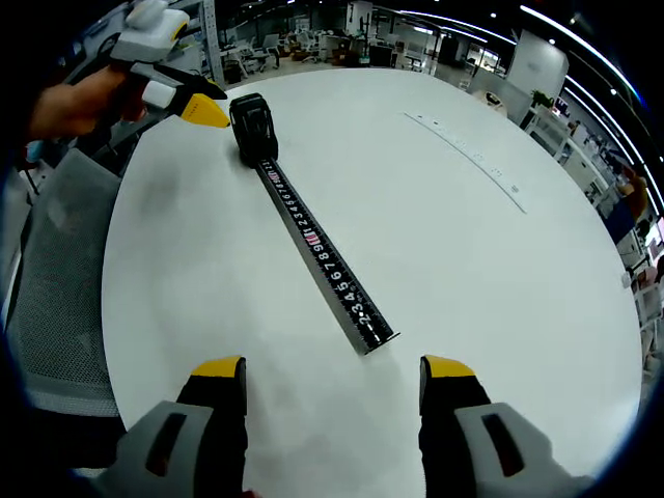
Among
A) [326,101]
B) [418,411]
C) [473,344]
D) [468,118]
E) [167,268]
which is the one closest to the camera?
[418,411]

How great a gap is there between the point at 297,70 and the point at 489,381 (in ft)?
14.754

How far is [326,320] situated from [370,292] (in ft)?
0.140

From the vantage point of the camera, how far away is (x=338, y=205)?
220 mm

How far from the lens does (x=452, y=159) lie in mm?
288

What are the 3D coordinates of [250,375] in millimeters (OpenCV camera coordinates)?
(-64, 88, 137)

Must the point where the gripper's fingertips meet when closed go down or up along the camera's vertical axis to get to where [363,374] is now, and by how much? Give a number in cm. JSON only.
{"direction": "down", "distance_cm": 2.4}

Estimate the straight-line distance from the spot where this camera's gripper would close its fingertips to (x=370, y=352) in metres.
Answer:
0.028

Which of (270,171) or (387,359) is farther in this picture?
(270,171)

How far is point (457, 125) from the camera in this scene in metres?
0.373

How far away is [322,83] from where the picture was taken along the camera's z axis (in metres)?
0.454

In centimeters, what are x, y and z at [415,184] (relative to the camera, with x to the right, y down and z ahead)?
(9.6, -8.8, 24.6)

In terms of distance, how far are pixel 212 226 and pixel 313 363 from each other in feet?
0.545

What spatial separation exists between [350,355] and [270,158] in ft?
0.766

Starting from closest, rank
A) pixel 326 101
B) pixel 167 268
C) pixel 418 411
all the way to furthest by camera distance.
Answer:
1. pixel 418 411
2. pixel 167 268
3. pixel 326 101

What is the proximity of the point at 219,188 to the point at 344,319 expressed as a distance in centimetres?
20.9

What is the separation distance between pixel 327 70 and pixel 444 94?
1.337ft

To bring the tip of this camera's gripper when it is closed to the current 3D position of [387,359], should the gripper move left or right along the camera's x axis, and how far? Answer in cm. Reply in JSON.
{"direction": "right", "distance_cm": 3.4}

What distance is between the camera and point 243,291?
0.170 m

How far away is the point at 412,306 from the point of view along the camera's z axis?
170mm

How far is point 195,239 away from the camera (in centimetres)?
19.3

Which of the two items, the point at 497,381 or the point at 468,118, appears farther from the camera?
the point at 468,118

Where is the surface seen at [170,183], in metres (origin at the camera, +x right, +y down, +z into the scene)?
(-0.242, -0.107, 0.240)

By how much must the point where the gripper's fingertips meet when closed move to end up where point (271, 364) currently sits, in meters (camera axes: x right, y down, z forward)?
(-0.052, 0.018, 0.017)

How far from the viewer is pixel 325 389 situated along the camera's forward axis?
13.6 centimetres

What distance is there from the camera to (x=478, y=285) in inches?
7.15

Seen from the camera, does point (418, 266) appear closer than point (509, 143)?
Yes
